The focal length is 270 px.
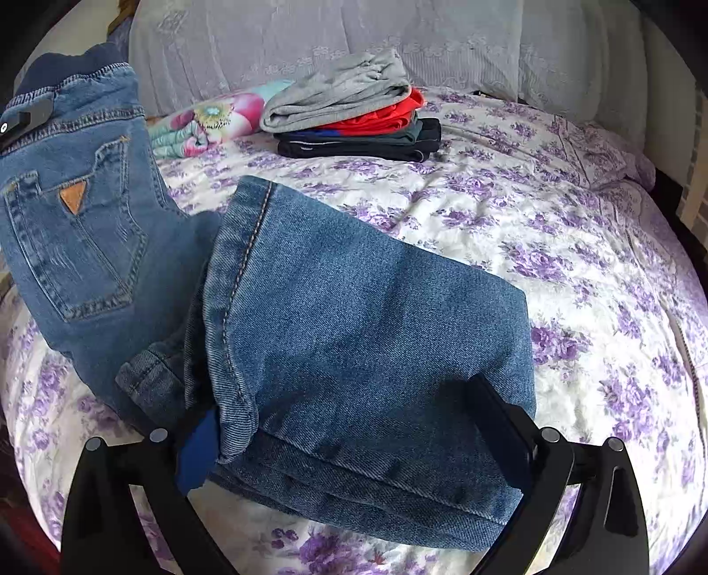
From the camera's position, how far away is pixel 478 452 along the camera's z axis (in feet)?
0.275

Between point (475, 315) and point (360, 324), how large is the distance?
5.7cm

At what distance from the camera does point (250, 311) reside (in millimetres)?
98

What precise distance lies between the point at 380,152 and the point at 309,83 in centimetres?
18.4

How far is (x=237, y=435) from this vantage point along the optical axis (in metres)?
0.082

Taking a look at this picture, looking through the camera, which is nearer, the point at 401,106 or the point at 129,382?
the point at 129,382

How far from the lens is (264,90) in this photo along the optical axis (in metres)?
0.518

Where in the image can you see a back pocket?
(75, 230)

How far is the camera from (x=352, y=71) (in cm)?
31.0

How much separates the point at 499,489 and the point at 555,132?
745 mm

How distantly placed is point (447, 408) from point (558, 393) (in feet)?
0.281

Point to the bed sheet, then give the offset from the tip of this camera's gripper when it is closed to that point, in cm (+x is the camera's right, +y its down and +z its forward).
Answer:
[575, 265], offset (21.8, -7.2, 7.6)

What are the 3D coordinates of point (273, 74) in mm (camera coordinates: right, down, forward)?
(-265, -731, 619)

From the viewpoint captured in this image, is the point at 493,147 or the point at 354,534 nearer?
the point at 354,534

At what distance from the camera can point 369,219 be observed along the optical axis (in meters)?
0.242

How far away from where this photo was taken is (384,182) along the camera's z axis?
306 millimetres

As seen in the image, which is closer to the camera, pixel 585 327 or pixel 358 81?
pixel 585 327

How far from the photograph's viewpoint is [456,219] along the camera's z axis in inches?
9.81

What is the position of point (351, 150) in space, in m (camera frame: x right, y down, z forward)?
(-0.007, -0.239, 0.383)
